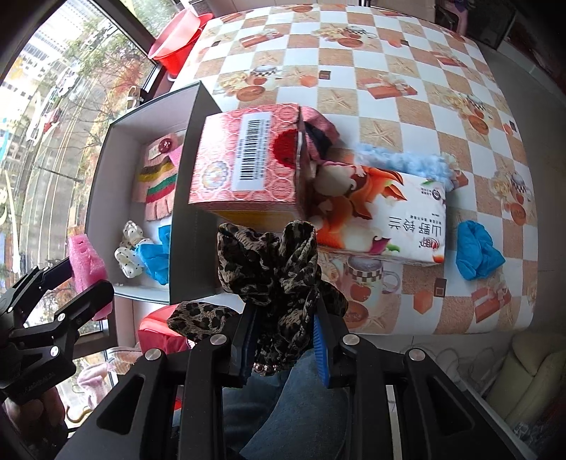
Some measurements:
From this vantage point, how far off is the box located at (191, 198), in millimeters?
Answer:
The depth is 144 mm.
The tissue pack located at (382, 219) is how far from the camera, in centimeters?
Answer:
Estimated at 20.0 cm.
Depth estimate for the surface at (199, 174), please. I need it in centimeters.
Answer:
Approximately 14.5 cm.
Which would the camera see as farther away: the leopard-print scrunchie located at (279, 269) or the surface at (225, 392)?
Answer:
The surface at (225, 392) is the more distant one.
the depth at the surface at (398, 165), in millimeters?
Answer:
It's about 217 mm away.
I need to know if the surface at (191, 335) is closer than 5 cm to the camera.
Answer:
no
